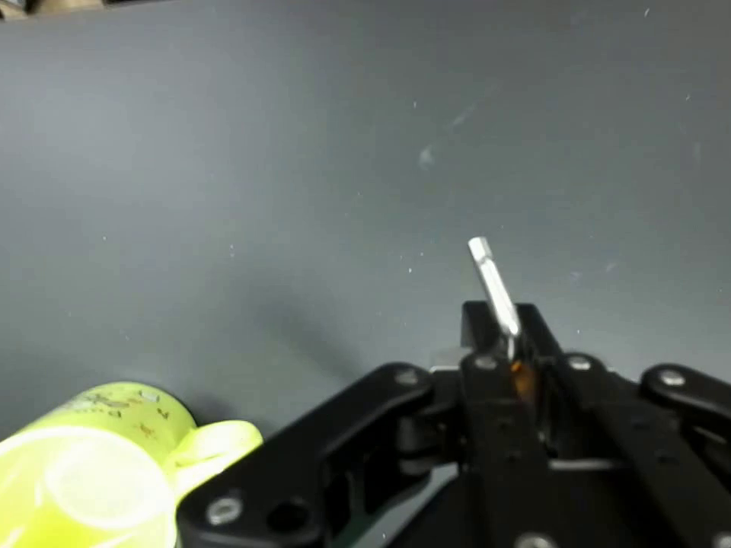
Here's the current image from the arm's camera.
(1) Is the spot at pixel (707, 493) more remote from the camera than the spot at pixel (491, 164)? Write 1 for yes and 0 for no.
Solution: 0
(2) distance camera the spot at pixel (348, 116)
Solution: 34.4 cm
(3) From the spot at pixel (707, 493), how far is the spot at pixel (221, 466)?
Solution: 24.6 cm
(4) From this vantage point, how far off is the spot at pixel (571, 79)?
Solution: 36.8 cm
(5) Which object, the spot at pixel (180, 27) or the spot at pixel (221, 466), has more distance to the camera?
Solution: the spot at pixel (180, 27)
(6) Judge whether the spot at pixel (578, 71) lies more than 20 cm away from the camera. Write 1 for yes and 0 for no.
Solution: 1
